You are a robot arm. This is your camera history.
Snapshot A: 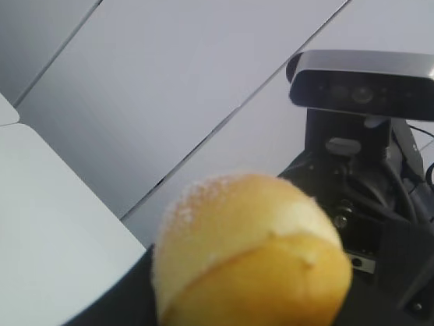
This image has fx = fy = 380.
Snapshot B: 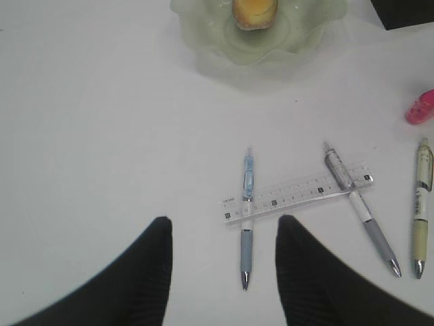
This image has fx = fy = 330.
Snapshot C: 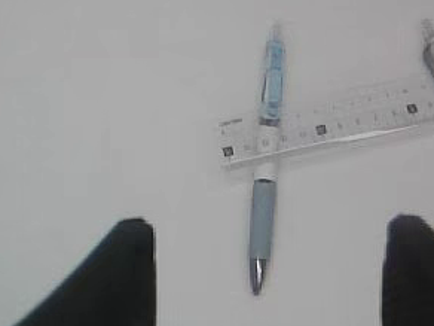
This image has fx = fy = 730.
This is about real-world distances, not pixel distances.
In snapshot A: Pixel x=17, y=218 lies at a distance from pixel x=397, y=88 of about 0.66 m.
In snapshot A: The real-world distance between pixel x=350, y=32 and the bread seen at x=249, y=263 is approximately 0.85 m.
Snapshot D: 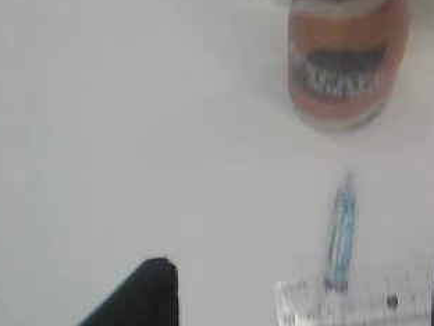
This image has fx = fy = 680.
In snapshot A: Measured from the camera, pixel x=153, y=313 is 0.07 m away.
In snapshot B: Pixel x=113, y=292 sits 0.07 m from the camera.
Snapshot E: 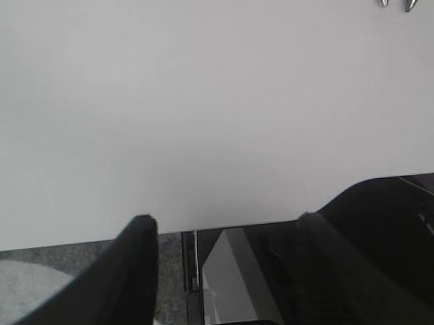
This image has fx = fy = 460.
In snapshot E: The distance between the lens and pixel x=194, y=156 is 0.31 m.
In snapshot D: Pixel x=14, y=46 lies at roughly 0.41 m from the camera.
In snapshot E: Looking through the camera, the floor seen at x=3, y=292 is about 1.11 m away.
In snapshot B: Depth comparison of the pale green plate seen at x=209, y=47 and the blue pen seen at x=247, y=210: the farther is the pale green plate.
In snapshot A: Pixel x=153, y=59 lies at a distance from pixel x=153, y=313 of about 0.89 m.
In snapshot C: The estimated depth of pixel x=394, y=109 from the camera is 0.38 m.
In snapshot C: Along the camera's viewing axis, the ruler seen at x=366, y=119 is 0.38 m out.
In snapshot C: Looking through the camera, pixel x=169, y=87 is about 0.41 m away.
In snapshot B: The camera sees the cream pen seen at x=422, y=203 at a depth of 0.33 m.
